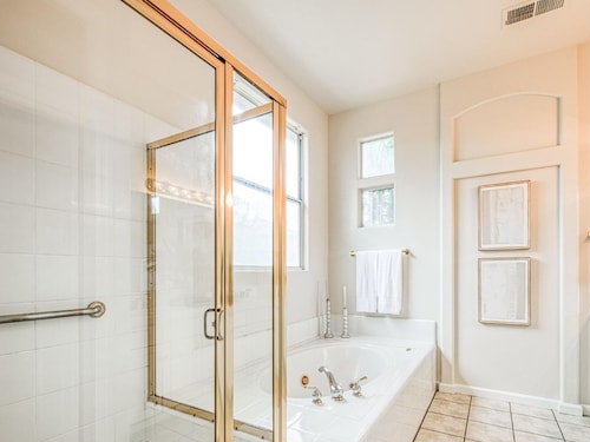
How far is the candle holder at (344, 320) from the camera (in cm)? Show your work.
Endpoints: (345, 306), (344, 338)
Physical size ~ 31.9 cm
Size in pixels = sqrt((345 - 344)**2 + (338 - 306)**2) = 32 px
Focal length ~ 310 px
Depth = focal length * physical size / size in pixels = 310 * 31.9 / 32 = 309.0 cm
